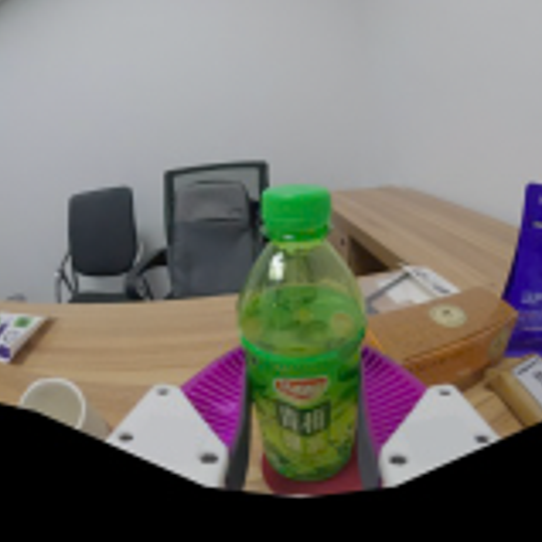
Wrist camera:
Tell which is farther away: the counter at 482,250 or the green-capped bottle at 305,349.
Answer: I think the counter.
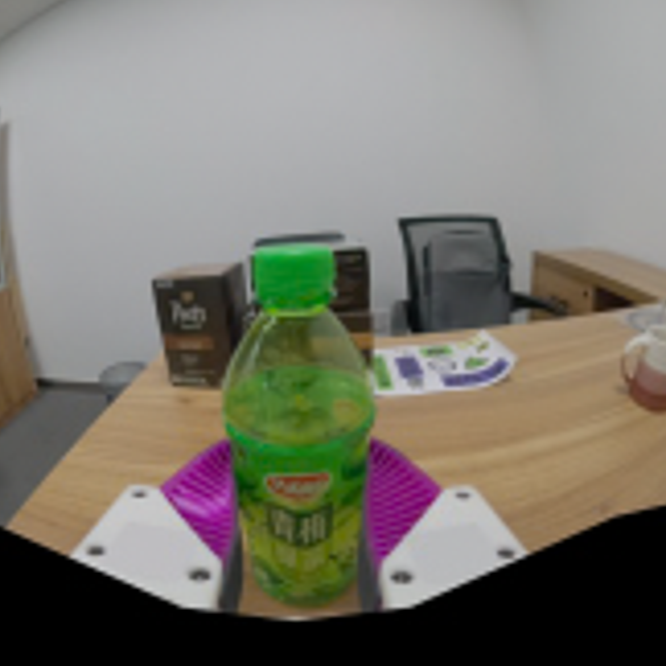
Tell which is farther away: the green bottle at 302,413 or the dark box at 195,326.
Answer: I think the dark box.
